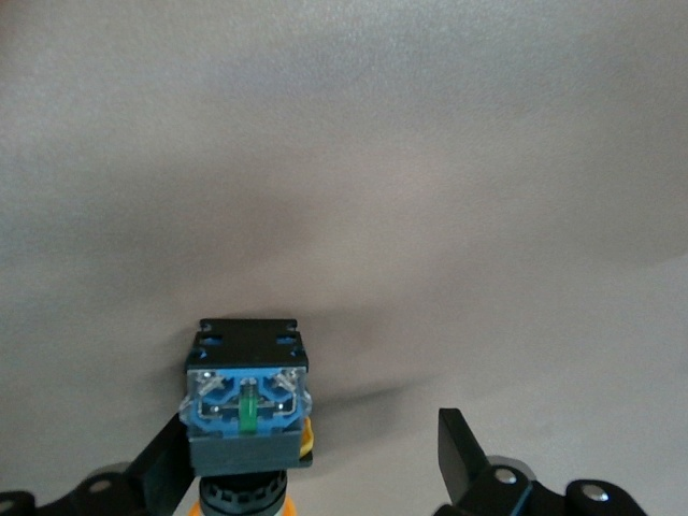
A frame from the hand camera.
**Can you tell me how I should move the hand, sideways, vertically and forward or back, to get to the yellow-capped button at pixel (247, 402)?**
Roughly 19mm to the left, 25mm up and 42mm back.

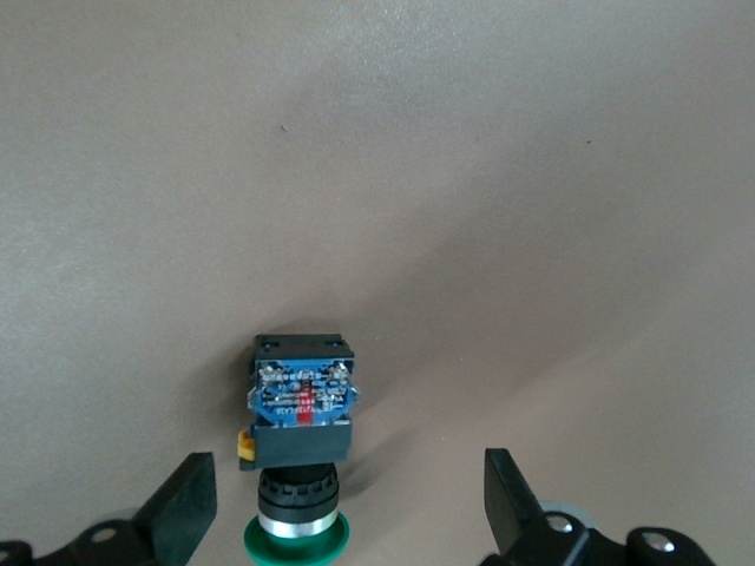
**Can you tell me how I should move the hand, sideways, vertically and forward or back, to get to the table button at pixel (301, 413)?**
Roughly 16mm to the left, 21mm up and 9mm back.

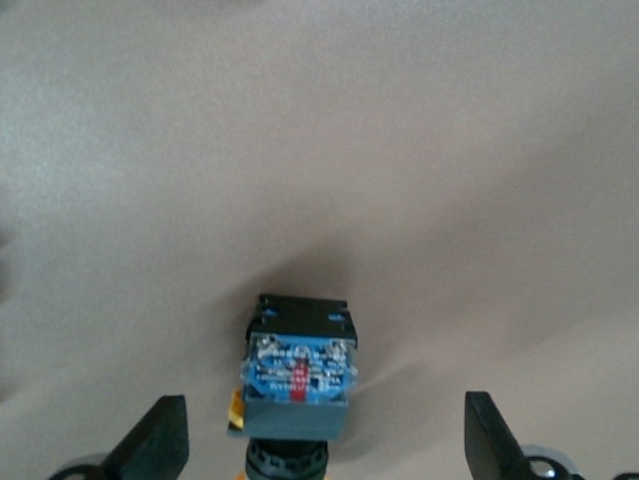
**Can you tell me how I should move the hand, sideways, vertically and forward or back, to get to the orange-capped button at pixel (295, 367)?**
Roughly 10mm to the left, 18mm up and 12mm back.

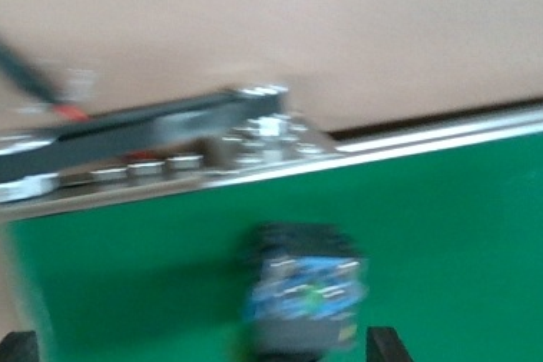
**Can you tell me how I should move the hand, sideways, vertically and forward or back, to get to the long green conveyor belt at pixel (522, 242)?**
Roughly 132mm to the right, 8mm up and 77mm forward.

